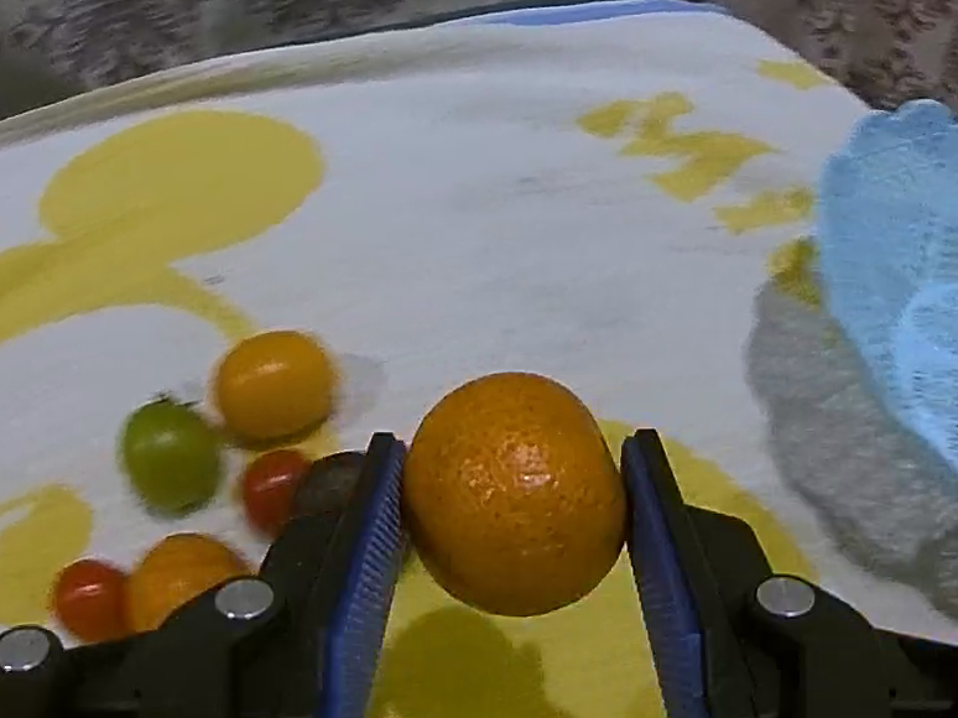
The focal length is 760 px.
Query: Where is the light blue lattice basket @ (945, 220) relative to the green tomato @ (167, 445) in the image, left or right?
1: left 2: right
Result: 2
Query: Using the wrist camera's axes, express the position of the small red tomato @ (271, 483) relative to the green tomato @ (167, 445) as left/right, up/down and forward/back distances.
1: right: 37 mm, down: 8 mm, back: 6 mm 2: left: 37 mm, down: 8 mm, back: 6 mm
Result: 1
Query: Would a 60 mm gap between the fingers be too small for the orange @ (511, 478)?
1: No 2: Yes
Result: 1
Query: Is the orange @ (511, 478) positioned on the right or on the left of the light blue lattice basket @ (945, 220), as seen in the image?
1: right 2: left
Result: 2
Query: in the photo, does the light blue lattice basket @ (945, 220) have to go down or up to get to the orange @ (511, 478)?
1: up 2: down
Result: 2
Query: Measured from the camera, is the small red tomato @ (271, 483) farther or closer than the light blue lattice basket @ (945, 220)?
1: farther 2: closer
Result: 2
